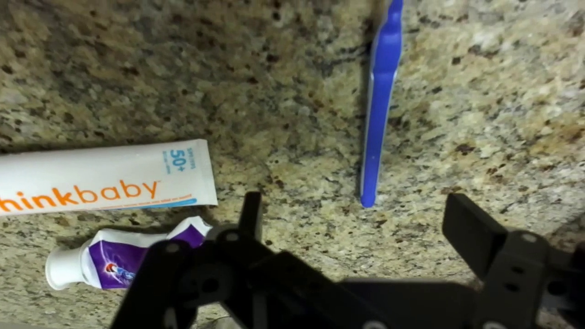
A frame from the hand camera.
(1) Which of pixel column 109, row 266 and pixel column 313, row 64 is at the front, depth-wise?
Solution: pixel column 313, row 64
(2) How far from the camera would you say pixel column 289, row 97 is (centimetres)?
Solution: approx. 17.2 cm
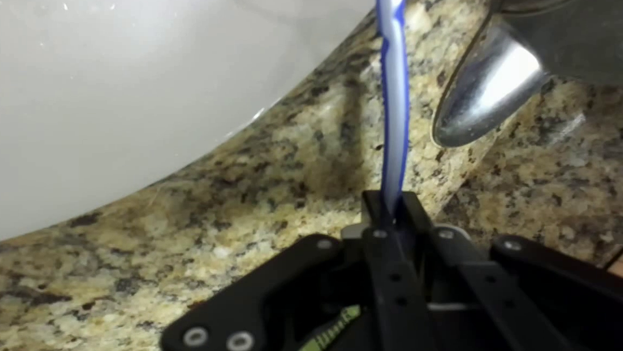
(3) Which of pixel column 34, row 308 and pixel column 40, row 98 is at the front, depth-wise?
Solution: pixel column 40, row 98
(4) How far from the camera would you say pixel column 587, row 227 is (centimetres)?
Solution: approx. 18.7 cm
